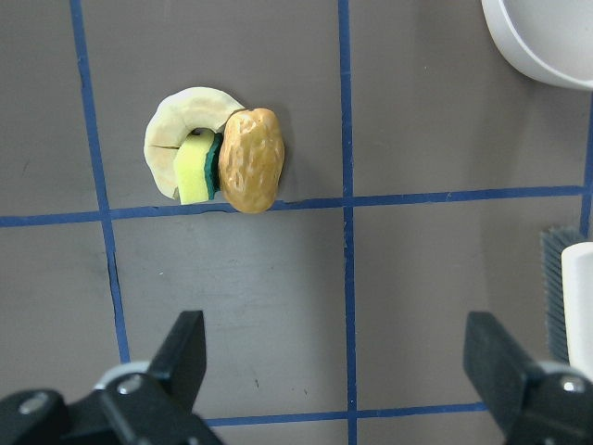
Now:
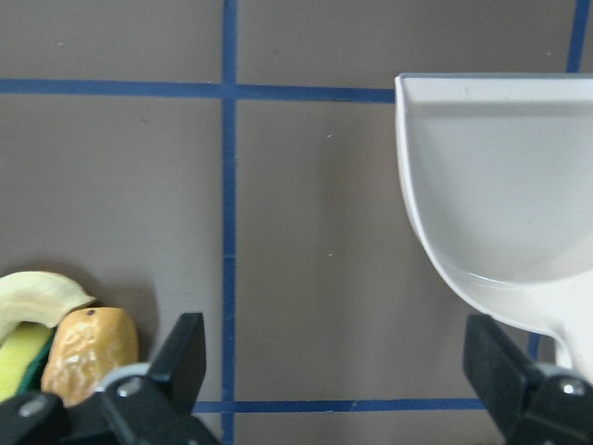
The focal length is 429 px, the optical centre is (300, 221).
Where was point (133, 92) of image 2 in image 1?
out of view
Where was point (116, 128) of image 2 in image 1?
out of view
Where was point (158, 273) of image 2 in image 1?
[292, 89]
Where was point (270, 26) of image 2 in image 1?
out of view
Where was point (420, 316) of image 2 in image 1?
[498, 118]
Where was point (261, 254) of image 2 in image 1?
[371, 69]
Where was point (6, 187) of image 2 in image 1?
[172, 25]
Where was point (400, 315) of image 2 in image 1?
[482, 118]
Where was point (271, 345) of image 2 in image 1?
[381, 145]
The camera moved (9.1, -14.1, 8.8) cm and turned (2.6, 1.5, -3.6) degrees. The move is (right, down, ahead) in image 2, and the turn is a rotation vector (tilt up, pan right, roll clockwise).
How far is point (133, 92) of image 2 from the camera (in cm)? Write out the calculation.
Match in image 1: out of view, so can't triangulate
Depth by eye ≈ 29.8 cm
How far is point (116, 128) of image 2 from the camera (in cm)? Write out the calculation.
Match in image 1: out of view, so can't triangulate
Depth by eye ≈ 29.9 cm
